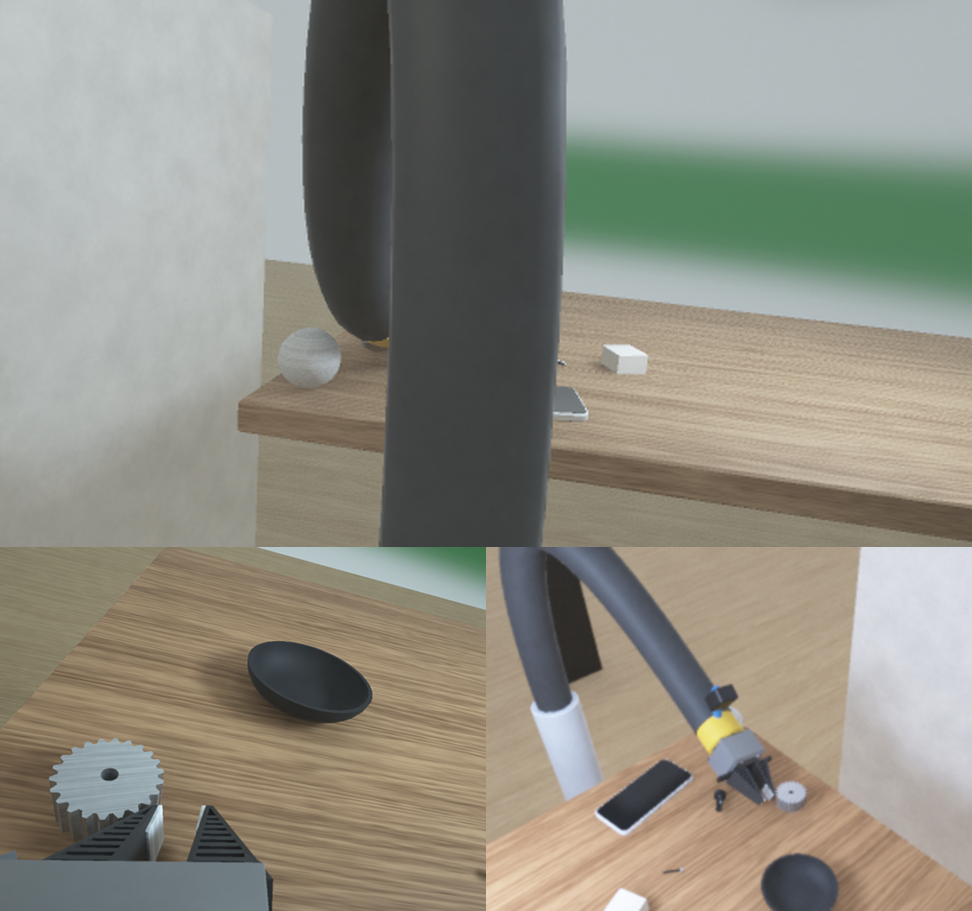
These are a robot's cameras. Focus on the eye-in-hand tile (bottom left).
is the bowl near x=308, y=682 behind the gear near x=100, y=795 depth-wise
Write 1 for yes and 0 for no.
1
What distance is pixel x=204, y=783 from the camera at? Roughly is fine. Don't use digits.
One hundred eighty-three millimetres
Which object, pixel x=235, y=567 or pixel x=28, y=554, has more distance to the camera?
Pixel x=28, y=554
